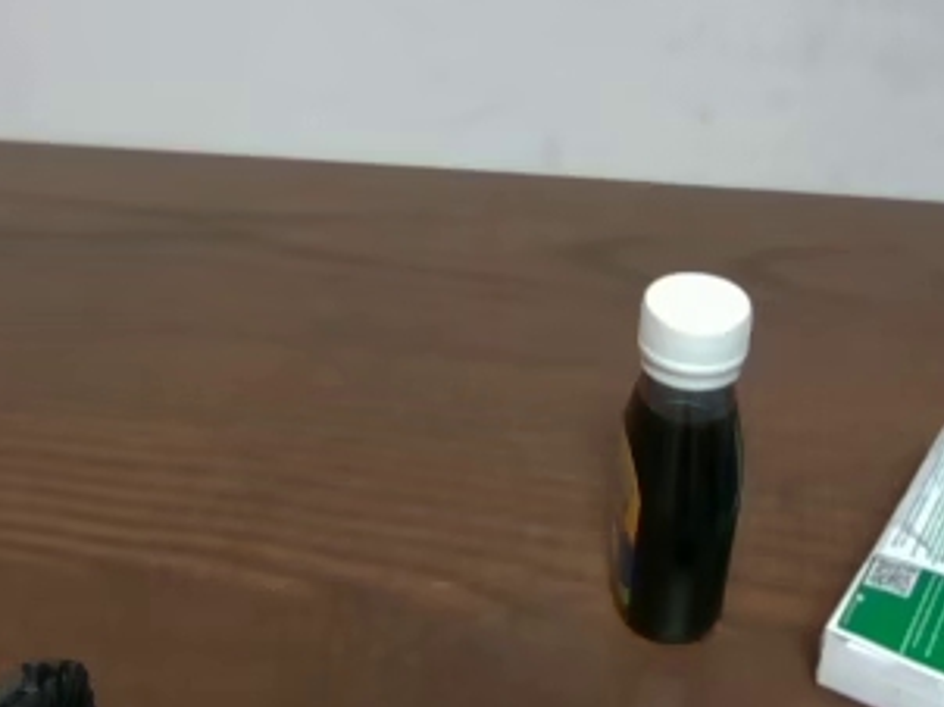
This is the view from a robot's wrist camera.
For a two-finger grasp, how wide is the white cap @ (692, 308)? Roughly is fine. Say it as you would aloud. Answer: Three centimetres.
